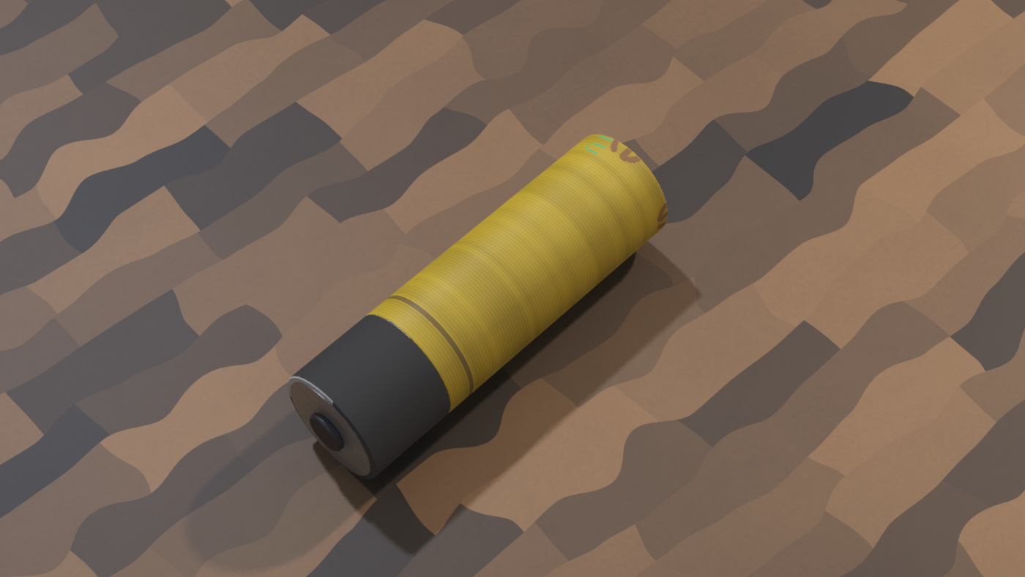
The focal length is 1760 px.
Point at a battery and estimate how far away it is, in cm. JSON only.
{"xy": [477, 305], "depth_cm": 28.4}
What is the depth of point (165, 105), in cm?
33.4
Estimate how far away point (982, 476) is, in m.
0.288
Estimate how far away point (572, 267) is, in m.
0.292
